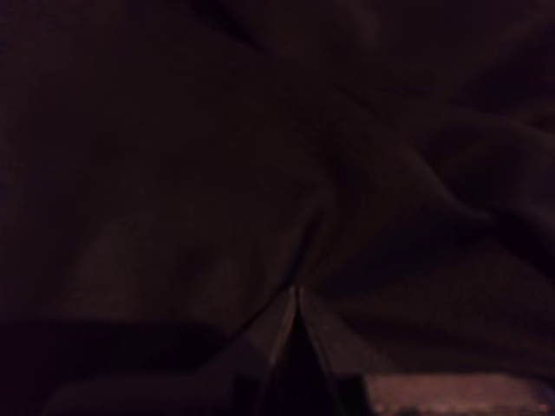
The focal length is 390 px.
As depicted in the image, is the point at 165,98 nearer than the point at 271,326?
No

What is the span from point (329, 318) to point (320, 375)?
1.8 cm

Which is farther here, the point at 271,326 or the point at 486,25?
the point at 486,25

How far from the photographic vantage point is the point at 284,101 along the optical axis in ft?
0.54

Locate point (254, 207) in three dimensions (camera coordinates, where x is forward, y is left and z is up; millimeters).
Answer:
(150, 13, 3)

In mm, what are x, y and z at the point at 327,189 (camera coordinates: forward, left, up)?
(152, -15, 10)

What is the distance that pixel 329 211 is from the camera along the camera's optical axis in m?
0.15

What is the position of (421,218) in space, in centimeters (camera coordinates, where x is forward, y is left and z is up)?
(14.4, -4.9, -0.1)

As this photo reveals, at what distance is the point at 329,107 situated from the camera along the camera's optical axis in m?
0.16

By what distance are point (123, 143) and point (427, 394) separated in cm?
14.8

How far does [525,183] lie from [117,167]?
158mm

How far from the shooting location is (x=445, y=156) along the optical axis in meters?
0.16

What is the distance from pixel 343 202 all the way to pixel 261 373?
0.274 feet

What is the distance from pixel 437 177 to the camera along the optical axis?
5.94 inches

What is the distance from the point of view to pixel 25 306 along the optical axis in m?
0.14

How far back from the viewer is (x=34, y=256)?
14.2 cm

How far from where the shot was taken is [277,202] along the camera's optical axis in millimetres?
150

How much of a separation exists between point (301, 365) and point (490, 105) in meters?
0.13

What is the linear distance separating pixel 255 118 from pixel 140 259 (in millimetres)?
72

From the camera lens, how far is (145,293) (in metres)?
0.14

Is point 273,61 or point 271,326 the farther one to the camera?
point 273,61
